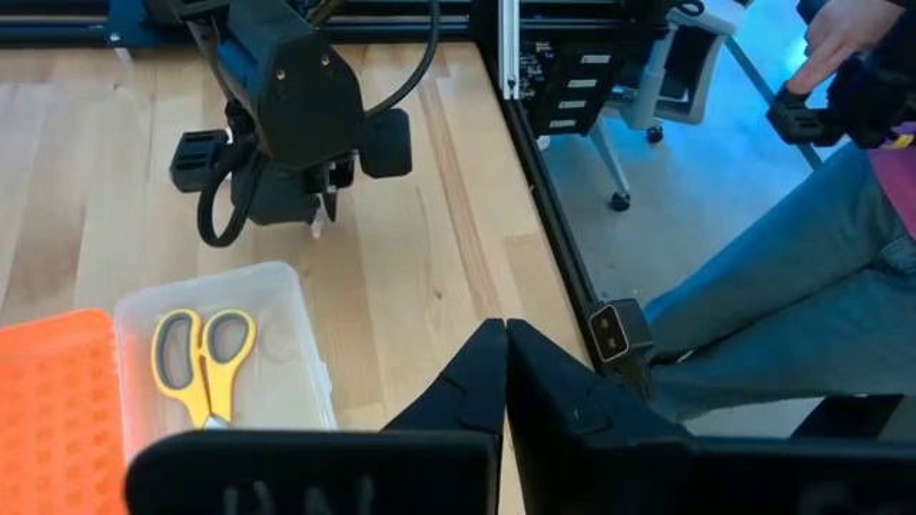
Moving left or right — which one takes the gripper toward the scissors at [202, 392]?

left

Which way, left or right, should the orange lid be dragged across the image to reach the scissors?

right

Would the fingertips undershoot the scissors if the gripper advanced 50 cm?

nope

